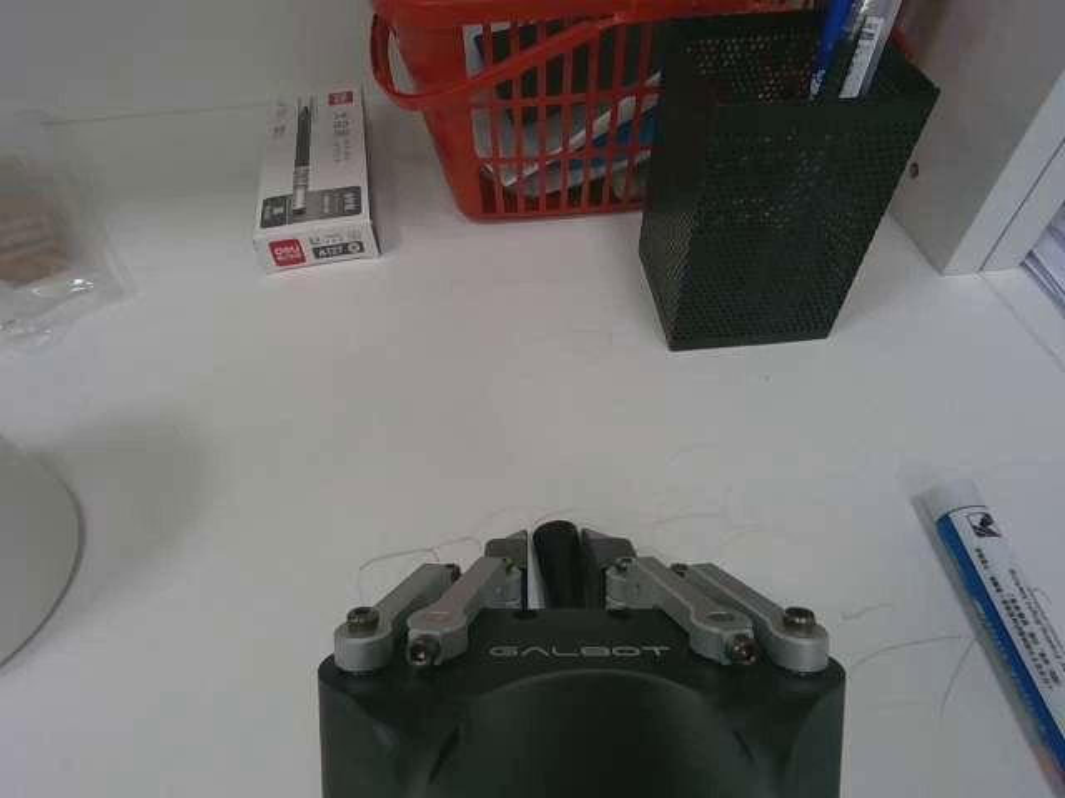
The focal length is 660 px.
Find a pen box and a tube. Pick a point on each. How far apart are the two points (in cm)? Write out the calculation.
Pen box: pixel (318, 182), depth ≈ 33.2 cm
Tube: pixel (999, 582), depth ≈ 20.3 cm
Offset across the image ≈ 30.6 cm
Depth offset = 33.2 - 20.3 = 12.9 cm
Total distance = √(offset across the image² + depth offset²) = √(30.6² + 12.9²) = 33.2 cm
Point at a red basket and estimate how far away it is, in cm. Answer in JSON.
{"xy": [518, 117], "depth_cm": 29.1}
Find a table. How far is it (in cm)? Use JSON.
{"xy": [418, 418], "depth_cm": 26.4}
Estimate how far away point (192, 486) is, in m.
0.246
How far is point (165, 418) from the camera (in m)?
0.268
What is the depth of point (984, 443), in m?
0.249
